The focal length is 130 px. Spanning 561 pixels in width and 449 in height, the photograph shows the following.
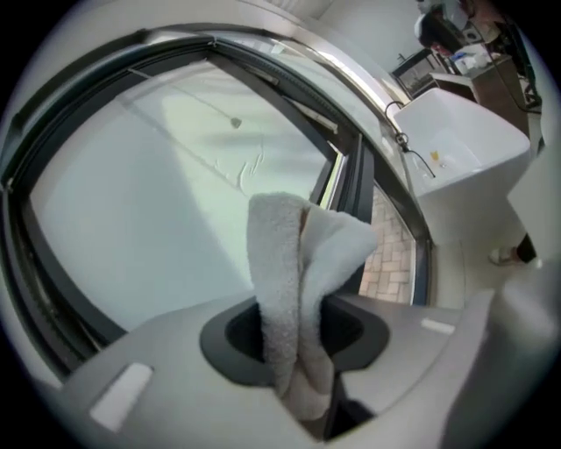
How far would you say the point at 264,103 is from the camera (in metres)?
0.397

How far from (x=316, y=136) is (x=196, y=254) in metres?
0.550

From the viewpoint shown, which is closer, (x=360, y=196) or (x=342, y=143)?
(x=360, y=196)

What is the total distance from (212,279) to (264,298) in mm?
182

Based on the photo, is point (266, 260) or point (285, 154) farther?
point (285, 154)

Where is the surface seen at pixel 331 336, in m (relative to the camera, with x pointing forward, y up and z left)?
(0.073, -0.080, -0.034)

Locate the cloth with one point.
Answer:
[298, 262]

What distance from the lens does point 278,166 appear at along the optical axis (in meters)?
0.344

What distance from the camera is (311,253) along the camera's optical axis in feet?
0.308

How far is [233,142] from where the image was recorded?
0.286m

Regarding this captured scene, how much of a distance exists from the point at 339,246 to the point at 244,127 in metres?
0.392

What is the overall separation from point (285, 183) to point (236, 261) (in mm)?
228

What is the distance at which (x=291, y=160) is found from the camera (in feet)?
1.234

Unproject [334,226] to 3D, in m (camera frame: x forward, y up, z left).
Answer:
(0.098, -0.003, -0.039)

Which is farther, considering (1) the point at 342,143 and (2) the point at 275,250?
(1) the point at 342,143

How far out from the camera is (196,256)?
0.672ft

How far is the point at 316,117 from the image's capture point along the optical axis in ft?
1.382

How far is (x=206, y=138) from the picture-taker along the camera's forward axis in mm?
249
